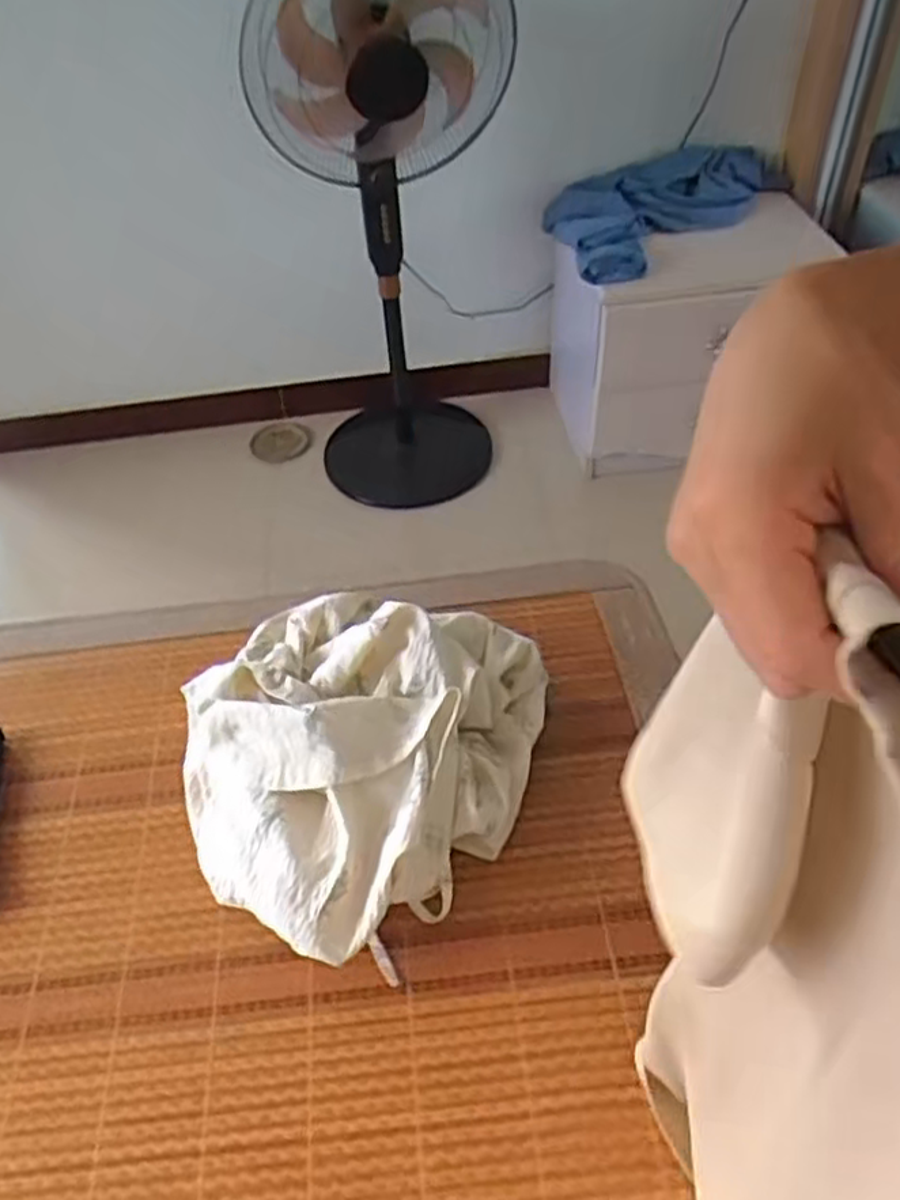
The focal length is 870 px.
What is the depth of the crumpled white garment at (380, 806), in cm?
81.3
